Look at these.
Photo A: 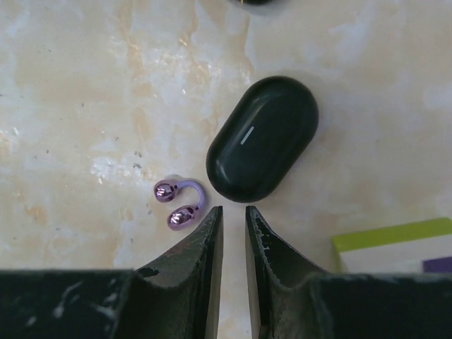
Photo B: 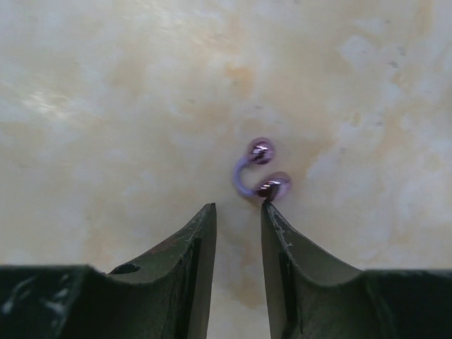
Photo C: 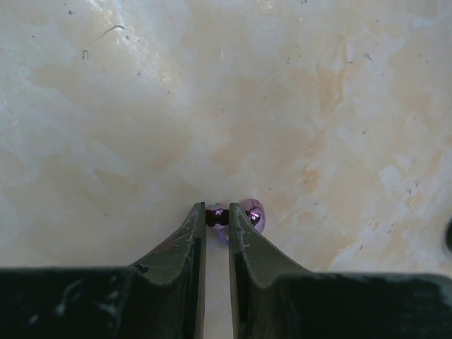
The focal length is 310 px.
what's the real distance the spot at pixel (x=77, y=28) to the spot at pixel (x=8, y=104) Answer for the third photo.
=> Approx. 0.041 meters
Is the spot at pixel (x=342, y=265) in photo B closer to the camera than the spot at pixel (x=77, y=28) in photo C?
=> Yes
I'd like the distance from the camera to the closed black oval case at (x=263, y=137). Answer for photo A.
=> Approx. 0.140 meters
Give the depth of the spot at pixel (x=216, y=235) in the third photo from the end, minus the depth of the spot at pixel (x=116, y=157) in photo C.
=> -0.028 meters
